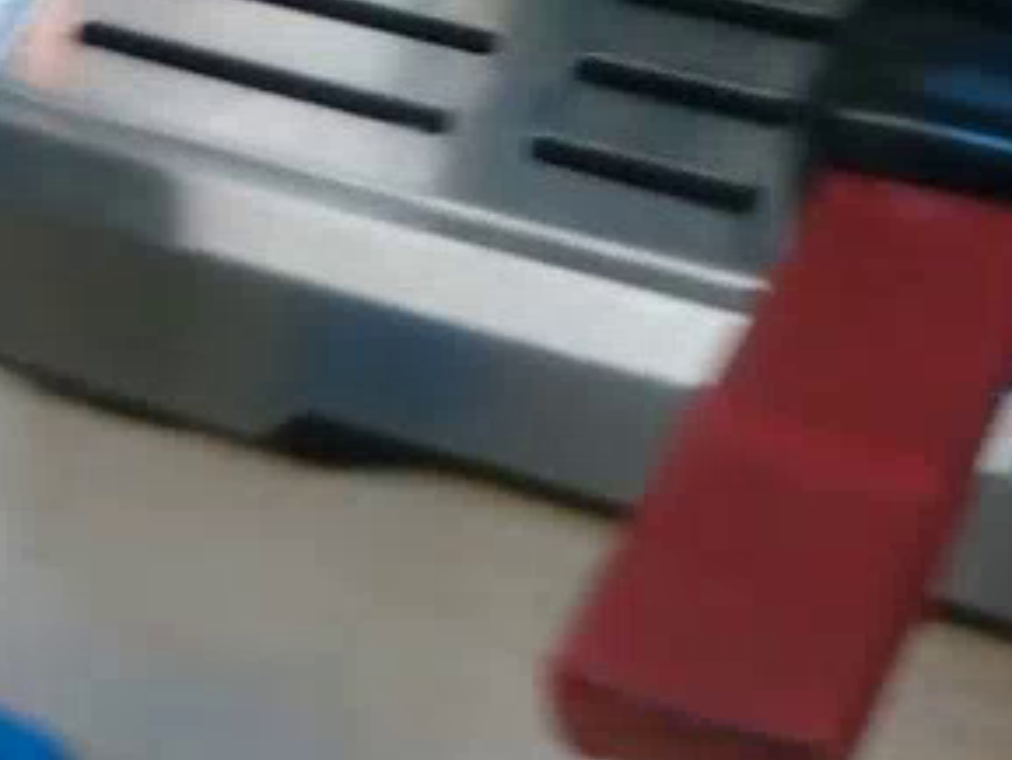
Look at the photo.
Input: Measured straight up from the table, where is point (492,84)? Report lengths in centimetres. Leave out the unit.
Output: 5.7
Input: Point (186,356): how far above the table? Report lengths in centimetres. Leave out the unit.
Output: 3.0
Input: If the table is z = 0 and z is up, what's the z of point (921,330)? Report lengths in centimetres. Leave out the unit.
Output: 15.8
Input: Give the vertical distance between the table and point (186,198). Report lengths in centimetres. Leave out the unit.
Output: 5.4
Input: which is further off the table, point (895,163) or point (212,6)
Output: point (895,163)
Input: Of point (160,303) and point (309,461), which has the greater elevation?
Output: point (160,303)
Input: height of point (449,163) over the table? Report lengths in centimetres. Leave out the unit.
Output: 5.6
